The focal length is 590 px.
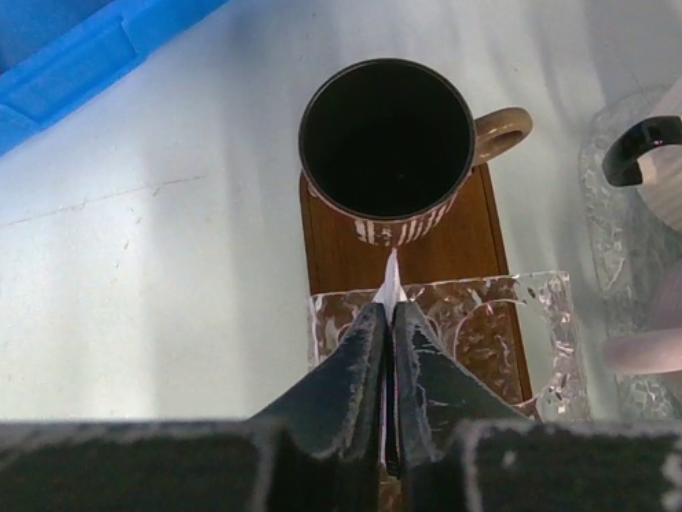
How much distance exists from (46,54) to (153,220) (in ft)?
0.324

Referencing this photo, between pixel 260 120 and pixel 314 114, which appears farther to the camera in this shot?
pixel 260 120

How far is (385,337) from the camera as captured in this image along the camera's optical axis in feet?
0.391

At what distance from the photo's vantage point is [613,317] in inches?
12.19

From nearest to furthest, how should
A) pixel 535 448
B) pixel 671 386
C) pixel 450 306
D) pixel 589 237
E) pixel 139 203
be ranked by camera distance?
pixel 535 448 → pixel 450 306 → pixel 671 386 → pixel 589 237 → pixel 139 203

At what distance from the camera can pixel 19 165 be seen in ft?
1.174

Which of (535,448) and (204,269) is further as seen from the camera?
(204,269)

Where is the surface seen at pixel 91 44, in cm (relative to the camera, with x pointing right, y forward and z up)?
(-12.7, 31.3, 10.8)

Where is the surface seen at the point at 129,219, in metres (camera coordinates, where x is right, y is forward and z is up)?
(-0.118, 0.346, 0.021)

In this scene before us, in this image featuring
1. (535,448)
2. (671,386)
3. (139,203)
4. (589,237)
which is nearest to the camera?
(535,448)

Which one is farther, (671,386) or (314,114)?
(671,386)

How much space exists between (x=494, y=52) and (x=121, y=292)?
0.257 m

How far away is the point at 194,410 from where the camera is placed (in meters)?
0.319

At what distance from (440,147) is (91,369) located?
220 millimetres

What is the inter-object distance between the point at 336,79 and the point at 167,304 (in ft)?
0.548

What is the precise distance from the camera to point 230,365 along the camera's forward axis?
323 mm

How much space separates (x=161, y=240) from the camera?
34.2 cm

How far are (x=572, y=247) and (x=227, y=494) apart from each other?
31.8 centimetres

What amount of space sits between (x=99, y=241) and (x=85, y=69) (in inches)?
3.65

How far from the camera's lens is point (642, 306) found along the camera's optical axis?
0.309m

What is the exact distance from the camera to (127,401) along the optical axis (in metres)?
0.323

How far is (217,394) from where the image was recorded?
32.0 centimetres

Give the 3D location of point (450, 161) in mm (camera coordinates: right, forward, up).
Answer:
(45, 238, 38)
